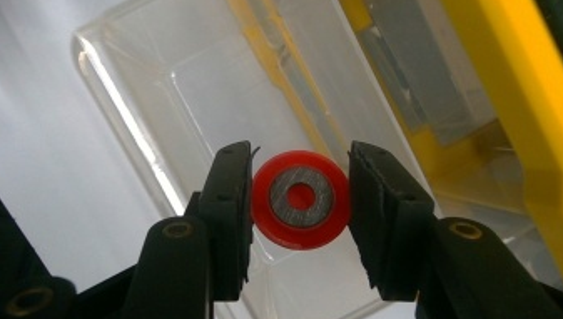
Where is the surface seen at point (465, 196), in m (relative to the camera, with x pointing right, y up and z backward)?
(0.095, -0.019, -0.190)

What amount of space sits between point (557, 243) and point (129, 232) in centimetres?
37.7

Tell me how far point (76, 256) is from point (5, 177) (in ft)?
0.36

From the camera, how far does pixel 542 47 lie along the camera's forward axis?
3.95 inches

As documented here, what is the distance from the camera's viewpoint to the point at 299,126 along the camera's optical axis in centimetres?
40.8

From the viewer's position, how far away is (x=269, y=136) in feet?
1.33

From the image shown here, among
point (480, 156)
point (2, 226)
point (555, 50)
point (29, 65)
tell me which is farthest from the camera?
point (2, 226)

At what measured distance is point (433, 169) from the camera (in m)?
0.21

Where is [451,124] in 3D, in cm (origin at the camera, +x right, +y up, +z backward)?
(10.0, 2.0, -21.5)

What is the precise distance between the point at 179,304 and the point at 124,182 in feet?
1.21

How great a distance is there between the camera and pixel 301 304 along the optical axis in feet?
1.38

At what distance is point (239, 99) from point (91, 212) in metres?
0.20

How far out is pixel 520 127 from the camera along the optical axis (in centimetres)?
11.0

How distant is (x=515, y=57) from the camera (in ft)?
0.33

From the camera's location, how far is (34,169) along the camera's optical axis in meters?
0.37

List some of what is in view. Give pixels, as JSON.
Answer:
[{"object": "red ring", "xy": [301, 199]}]

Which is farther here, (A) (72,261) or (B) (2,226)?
(B) (2,226)

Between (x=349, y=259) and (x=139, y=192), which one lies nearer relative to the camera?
(x=139, y=192)
